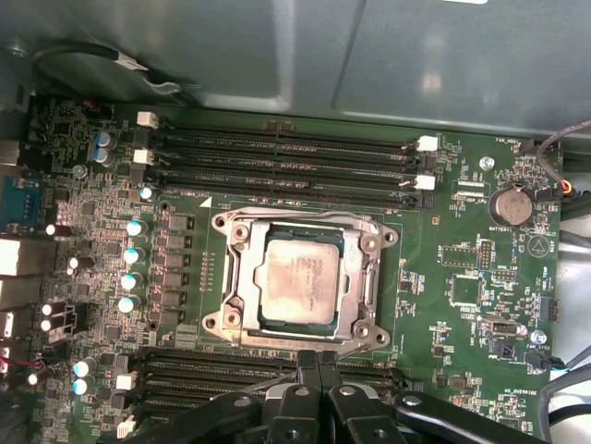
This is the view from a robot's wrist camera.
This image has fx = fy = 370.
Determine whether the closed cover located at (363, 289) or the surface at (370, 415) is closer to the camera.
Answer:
The surface at (370, 415)
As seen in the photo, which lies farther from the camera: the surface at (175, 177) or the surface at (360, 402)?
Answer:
The surface at (175, 177)
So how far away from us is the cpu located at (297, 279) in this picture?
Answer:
Approximately 0.194 metres
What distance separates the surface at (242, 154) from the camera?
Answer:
Approximately 0.202 metres
